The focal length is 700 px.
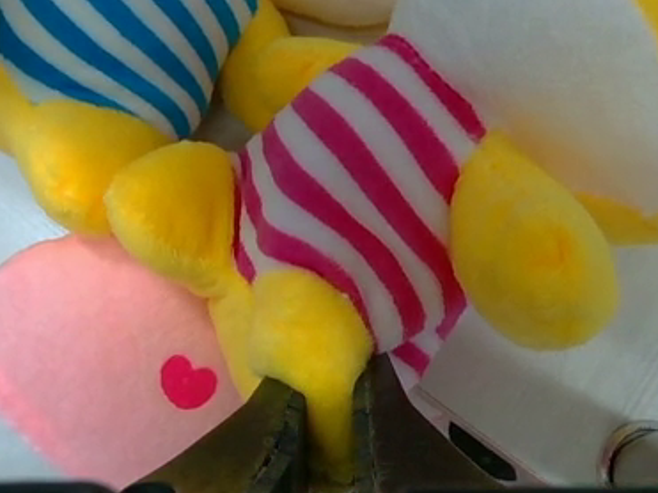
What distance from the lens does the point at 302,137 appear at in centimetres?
14.7

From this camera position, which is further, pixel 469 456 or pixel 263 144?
pixel 263 144

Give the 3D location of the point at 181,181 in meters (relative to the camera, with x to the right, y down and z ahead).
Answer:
(-0.032, -0.014, 0.156)

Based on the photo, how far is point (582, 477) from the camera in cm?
19.9

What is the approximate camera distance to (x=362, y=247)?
0.451 feet

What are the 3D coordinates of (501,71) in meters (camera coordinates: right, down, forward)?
(0.033, -0.033, 0.134)

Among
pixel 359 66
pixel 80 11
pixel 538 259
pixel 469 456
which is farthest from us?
pixel 80 11

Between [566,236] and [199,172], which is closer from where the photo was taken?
[566,236]

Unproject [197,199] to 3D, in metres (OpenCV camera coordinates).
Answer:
(-0.029, -0.010, 0.156)

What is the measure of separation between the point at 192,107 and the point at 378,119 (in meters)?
0.078

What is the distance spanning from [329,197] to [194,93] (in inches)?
3.15

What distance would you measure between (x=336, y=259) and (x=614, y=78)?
0.060m

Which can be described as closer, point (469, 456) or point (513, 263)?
point (469, 456)

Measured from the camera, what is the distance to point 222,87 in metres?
0.225

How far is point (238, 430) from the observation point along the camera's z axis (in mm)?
96

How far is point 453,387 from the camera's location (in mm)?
209

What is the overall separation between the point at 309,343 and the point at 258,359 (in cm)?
1.1

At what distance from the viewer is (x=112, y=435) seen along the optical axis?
6.95 inches

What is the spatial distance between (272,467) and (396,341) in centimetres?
5.5

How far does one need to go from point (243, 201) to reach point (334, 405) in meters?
0.058

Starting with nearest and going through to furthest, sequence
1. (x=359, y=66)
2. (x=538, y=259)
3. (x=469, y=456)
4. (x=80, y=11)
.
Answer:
(x=469, y=456) → (x=538, y=259) → (x=359, y=66) → (x=80, y=11)

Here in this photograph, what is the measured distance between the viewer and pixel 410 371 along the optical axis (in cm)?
15.0

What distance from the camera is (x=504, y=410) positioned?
0.206m
